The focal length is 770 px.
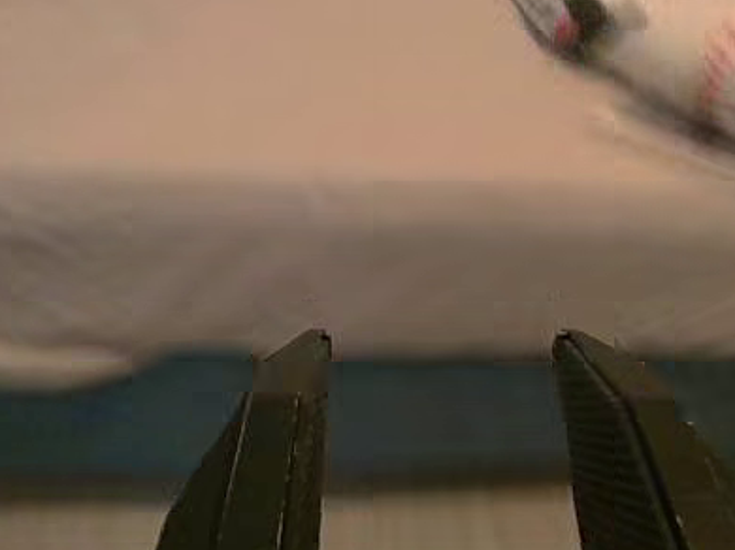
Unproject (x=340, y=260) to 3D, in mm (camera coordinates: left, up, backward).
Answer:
(22, 12, -637)

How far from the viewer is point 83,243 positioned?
606 millimetres

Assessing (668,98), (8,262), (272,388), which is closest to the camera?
(272,388)

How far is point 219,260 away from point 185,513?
56.1 centimetres

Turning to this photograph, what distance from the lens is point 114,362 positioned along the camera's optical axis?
0.680 m

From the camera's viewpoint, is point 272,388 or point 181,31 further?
point 181,31

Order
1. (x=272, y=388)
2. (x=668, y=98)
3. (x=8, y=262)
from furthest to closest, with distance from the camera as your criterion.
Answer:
1. (x=668, y=98)
2. (x=8, y=262)
3. (x=272, y=388)

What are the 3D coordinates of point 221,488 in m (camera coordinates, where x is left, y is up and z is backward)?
(0.014, -0.021, -0.075)

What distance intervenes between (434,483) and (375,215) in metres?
0.461

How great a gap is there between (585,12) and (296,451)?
893mm

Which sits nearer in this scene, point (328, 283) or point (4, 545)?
point (328, 283)

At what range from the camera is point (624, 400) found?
8.5 centimetres

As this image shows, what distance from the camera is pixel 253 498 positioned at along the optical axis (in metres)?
0.073

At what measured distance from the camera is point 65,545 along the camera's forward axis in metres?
0.862

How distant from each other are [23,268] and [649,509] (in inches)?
24.38

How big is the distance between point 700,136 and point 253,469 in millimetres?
743

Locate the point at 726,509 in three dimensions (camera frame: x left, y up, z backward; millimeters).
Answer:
(-34, -22, -72)

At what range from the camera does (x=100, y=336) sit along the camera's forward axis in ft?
2.155

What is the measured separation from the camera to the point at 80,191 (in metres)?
0.592

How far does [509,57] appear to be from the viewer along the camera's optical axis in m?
0.883

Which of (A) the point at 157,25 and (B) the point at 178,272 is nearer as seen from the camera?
(B) the point at 178,272

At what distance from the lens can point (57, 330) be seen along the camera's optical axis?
2.135 feet
